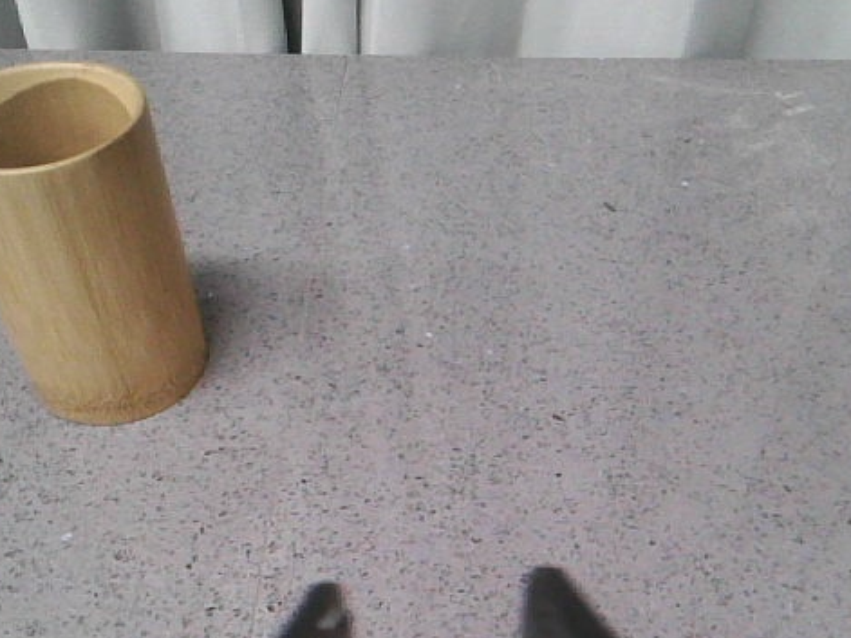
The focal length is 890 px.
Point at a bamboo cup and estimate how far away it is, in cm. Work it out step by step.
Pixel: (40, 149)
Edge pixels: (10, 69), (162, 408)
Span in the image = sqrt((162 - 10)^2 + (408 - 69)^2) = 372 px
Actual span ≈ 14.5 cm
Depth = focal length * actual span / span in the image = 890 * 14.5 / 372 = 34.7 cm
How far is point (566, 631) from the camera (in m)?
0.095
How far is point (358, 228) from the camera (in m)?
0.502
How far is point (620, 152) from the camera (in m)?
0.562
